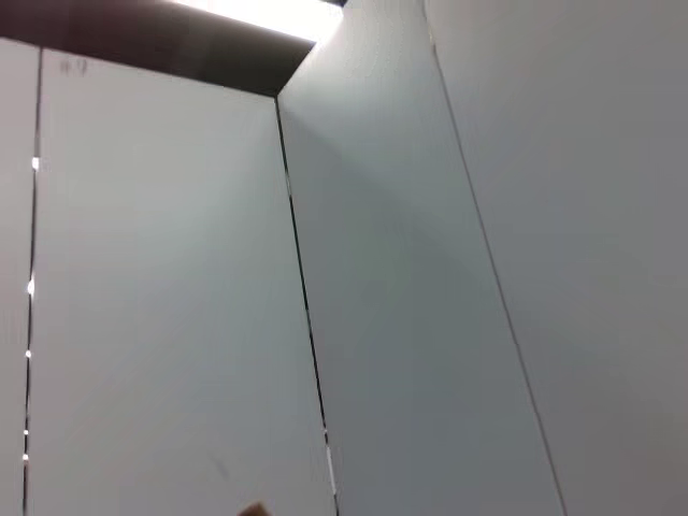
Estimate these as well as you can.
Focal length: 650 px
In this picture, how far from the camera is the point at (110, 197)? Reply in plain English. The z-distance from the camera to the point at (110, 197) is 0.931 m.
In this picture, how far from the camera is the point at (457, 417)? Reply in plain English. The z-distance from the camera to the point at (457, 417) is 0.711 m.
In this picture, how far from the camera is the point at (221, 110)? Reply in plain English. The z-distance from the camera to the point at (221, 110) is 1.082 m.
In this picture, how far from the camera is the point at (13, 278)? Reply in plain English. The z-distance from the camera to the point at (13, 278) is 0.831 m.
In this picture, how far from the camera is the point at (633, 189)? Reply in plain English. The z-distance from the camera to the point at (633, 189) is 0.529 m.
In this picture, how far from the camera is the point at (335, 353)? Reply in plain English. The z-distance from the camera to the point at (335, 353) is 0.936 m.
please estimate depth for the point at (149, 434)
Reply in plain English. The point at (149, 434) is at a depth of 0.832 m.
Any idea how far the point at (110, 197) is from the point at (13, 278)? Reply in plain English. Measured point to point, the point at (110, 197) and the point at (13, 278) are 0.173 m apart.
